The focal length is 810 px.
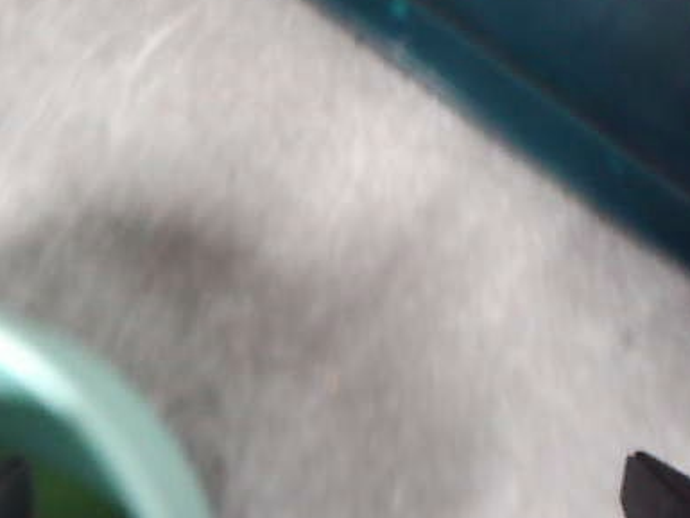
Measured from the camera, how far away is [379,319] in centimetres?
16.0

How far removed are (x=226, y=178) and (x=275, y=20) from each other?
0.107 feet

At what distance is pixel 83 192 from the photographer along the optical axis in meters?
0.169

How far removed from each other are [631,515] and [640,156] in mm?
65

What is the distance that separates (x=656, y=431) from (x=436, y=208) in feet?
0.193

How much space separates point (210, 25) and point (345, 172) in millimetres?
41

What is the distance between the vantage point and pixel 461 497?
6.24 inches

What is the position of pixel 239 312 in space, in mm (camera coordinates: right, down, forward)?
(-22, 11, 165)

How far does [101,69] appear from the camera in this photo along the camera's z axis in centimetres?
16.8

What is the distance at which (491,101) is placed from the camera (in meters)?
0.151

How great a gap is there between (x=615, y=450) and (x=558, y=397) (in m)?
0.014

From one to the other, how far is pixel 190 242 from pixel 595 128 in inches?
3.23

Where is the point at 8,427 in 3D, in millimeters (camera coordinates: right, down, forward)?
(-65, 32, 153)

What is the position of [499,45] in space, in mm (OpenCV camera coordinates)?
(29, -40, 154)

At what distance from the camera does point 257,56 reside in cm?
16.3

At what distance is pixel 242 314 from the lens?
165mm

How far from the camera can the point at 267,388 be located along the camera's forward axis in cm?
16.4

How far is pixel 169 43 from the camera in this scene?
0.166 m
